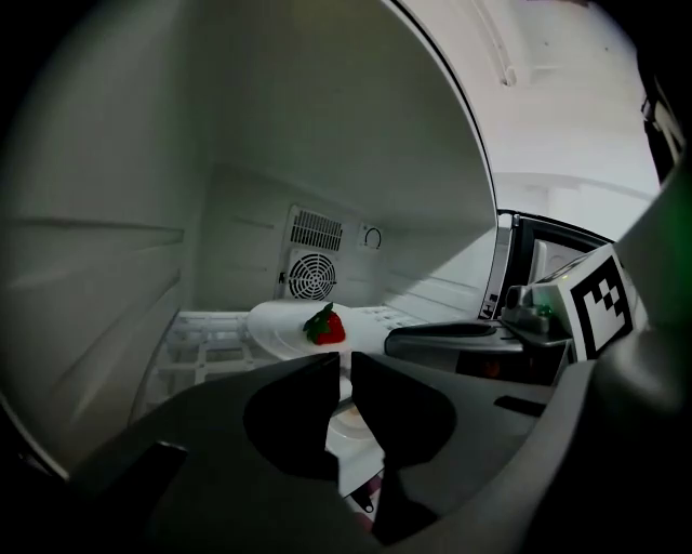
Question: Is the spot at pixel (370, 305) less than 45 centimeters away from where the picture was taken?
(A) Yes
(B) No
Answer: (A)

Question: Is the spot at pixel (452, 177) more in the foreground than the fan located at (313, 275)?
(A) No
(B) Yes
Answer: (B)

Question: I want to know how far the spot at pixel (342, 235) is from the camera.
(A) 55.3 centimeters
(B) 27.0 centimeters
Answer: (B)

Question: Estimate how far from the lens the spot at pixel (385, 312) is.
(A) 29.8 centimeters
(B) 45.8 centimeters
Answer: (A)

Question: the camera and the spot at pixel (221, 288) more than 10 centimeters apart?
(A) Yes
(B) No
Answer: (A)

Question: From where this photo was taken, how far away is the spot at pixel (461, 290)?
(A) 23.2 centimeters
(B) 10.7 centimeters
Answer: (A)

